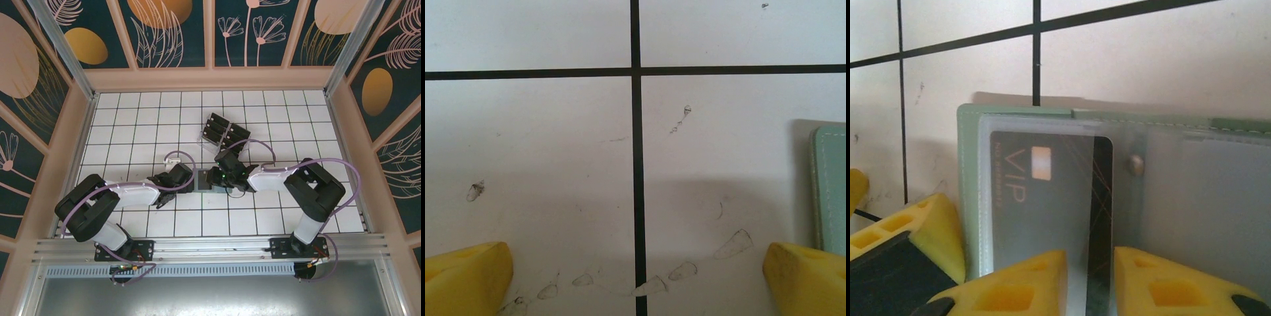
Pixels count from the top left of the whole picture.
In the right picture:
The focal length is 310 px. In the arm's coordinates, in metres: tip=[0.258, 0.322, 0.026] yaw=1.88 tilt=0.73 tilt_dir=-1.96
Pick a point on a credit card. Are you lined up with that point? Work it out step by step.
Credit card: at (1044, 195)
Where the gripper would land if lowered vertically: (1109, 253)
Offset right in the image ~ -0.025 m
Offset up in the image ~ 0.017 m
Image right, in the arm's axes = (cos(yaw), sin(yaw)) = (cos(1.88), sin(1.88)) = (-0.304, 0.953)
Image up, in the arm's axes = (-sin(yaw), cos(yaw)) = (-0.953, -0.304)
Move = offset right * image right + offset up * image up = -0.025 * (-0.304, 0.953) + 0.017 * (-0.953, -0.304) = (-0.009, -0.029) m
Goal = tip + move = (0.258, 0.322) + (-0.009, -0.029) = (0.249, 0.293) m
Distance to move = sqrt((-0.009)**2 + (-0.029)**2) = 0.030 m
Lined up (within 0.02 m)? 0.030 >= 0.02, so no
